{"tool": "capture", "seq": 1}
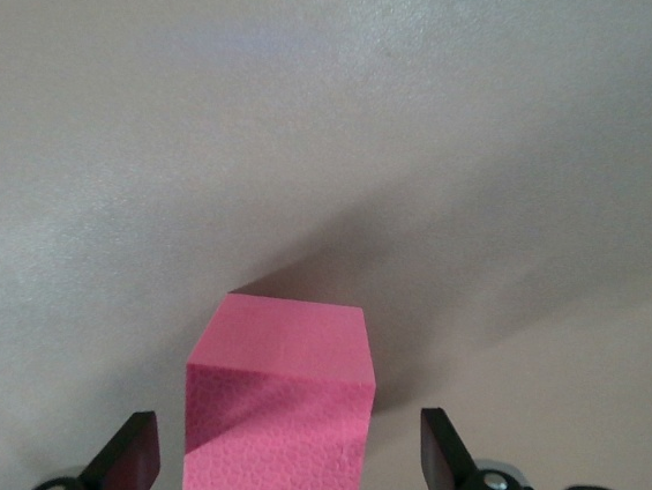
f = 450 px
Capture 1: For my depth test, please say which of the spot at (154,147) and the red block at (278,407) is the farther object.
The spot at (154,147)
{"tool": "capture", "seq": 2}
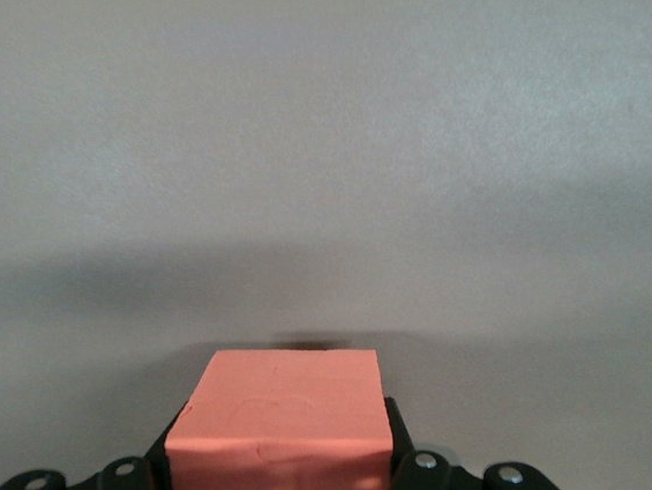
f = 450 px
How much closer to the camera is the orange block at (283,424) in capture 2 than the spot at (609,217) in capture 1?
5.6 cm
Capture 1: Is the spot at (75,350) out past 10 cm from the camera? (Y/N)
Y
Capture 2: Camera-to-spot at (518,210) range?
~19.6 cm
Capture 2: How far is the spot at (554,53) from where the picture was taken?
~18.8 cm
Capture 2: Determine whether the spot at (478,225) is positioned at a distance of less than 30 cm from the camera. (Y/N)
Y
